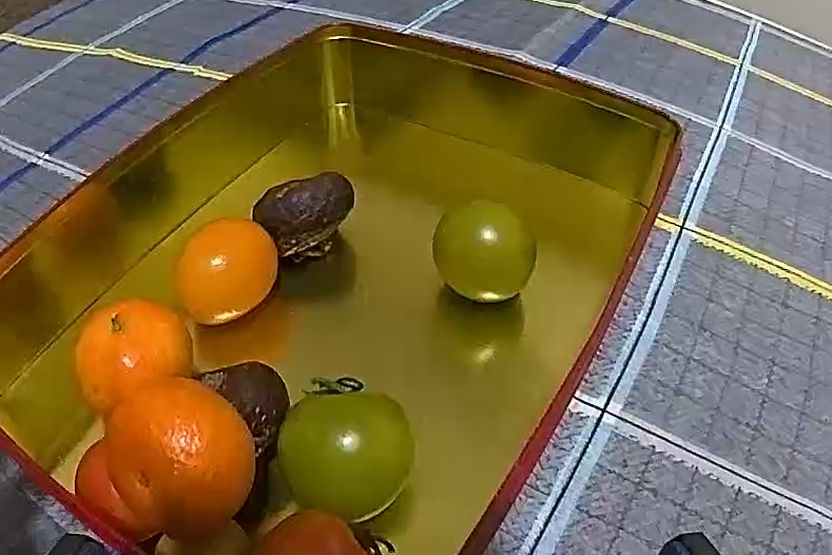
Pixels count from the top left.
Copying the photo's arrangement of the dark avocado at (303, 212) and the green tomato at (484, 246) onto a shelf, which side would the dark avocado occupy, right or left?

Left.

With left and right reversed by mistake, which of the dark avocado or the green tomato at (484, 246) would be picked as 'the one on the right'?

The dark avocado.

